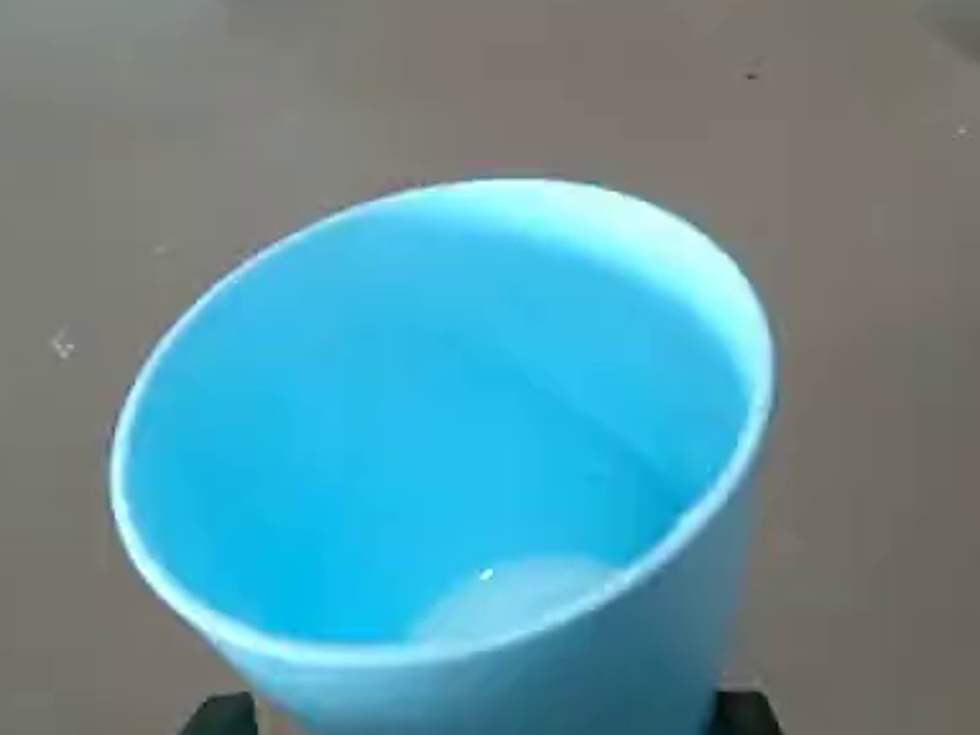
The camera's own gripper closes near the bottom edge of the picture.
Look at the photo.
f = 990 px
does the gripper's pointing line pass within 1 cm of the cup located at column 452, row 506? no
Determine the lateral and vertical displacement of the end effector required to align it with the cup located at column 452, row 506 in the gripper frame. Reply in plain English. It's 0.7 cm left and 3.1 cm up in the gripper's frame.
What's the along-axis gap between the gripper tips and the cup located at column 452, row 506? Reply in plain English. That'd be 1.2 cm.
